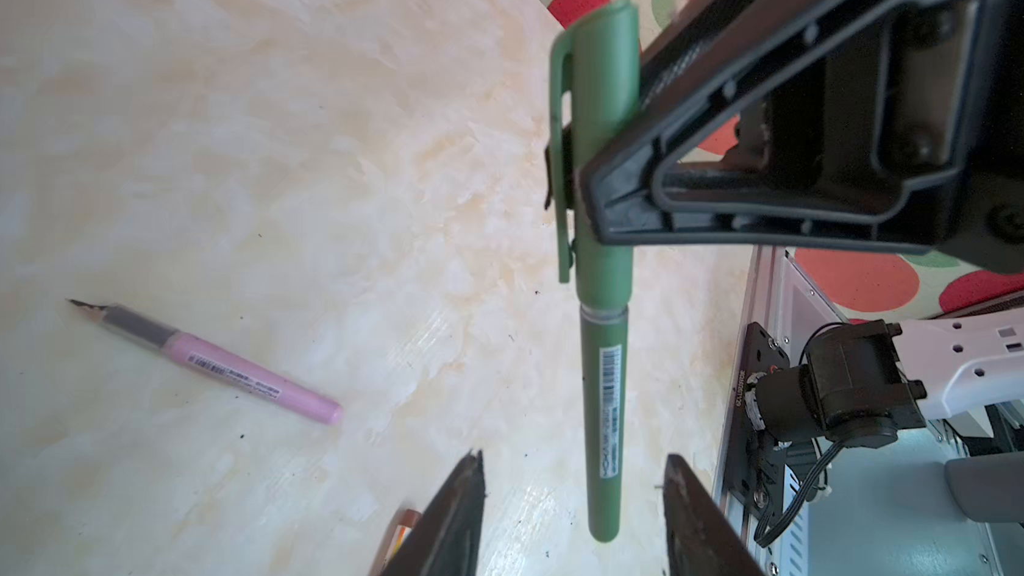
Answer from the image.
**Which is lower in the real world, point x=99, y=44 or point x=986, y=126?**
Point x=99, y=44.

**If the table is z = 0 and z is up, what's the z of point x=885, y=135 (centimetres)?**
25.7 cm.

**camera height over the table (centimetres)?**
27.0 cm.

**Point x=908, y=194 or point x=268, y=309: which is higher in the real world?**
Point x=908, y=194.

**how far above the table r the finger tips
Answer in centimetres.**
18.1 cm.

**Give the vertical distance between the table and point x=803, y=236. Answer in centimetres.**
23.8 cm.

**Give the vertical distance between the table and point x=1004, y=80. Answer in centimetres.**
27.6 cm.

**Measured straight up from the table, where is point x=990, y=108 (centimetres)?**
27.2 cm.

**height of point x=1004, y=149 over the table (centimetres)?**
27.0 cm.

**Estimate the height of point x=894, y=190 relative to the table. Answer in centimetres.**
25.3 cm.

